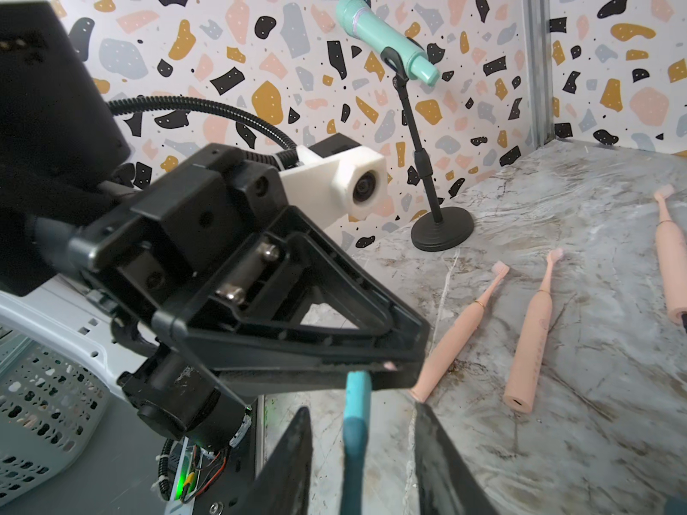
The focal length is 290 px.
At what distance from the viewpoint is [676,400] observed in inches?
8.50

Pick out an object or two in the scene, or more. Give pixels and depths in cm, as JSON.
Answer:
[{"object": "wired brush", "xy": [679, 267], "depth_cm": 27.0}, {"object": "thick brush", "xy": [532, 339], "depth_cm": 28.4}, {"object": "slim brush", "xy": [462, 331], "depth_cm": 33.0}, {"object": "stand", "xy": [442, 232], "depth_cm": 49.7}, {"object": "teal plug", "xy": [357, 392], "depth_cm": 8.9}]

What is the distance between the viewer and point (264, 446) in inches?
14.28

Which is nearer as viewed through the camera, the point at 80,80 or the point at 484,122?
the point at 80,80

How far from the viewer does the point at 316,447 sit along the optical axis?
0.330 meters

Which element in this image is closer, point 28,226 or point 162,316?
point 162,316

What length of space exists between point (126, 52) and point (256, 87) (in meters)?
0.190

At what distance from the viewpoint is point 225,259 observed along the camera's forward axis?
4.35 inches

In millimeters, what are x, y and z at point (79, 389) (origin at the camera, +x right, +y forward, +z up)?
(-447, 529, -210)

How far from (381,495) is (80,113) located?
327 millimetres

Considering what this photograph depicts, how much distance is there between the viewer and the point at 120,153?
140mm

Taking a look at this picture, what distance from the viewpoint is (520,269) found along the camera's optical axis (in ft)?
1.255

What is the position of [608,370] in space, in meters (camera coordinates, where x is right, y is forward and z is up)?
(0.248, 0.252, -0.098)

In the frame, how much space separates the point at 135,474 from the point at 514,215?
2.199ft

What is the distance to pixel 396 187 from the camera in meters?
0.643

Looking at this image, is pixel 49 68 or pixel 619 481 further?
pixel 619 481

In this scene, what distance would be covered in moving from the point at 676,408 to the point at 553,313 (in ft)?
0.390

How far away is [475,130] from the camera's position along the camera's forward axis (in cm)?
62.4
